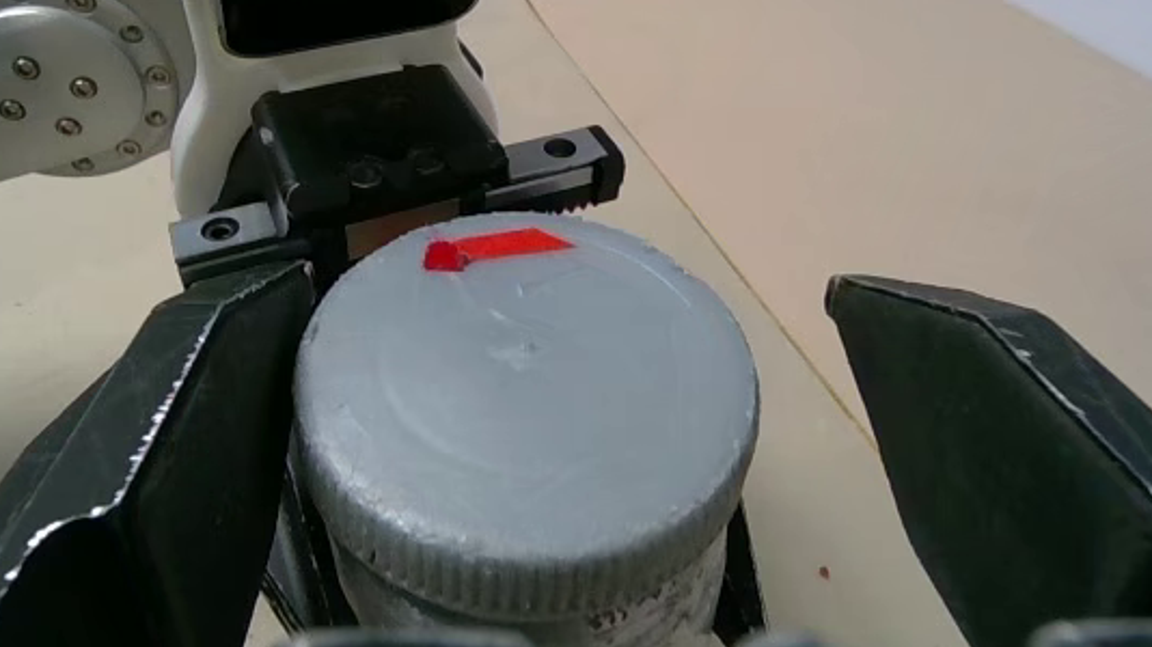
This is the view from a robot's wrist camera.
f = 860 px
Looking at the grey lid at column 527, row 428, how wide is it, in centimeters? About 4.4 cm
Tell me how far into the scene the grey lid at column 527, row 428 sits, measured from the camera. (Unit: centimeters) About 8.0 cm
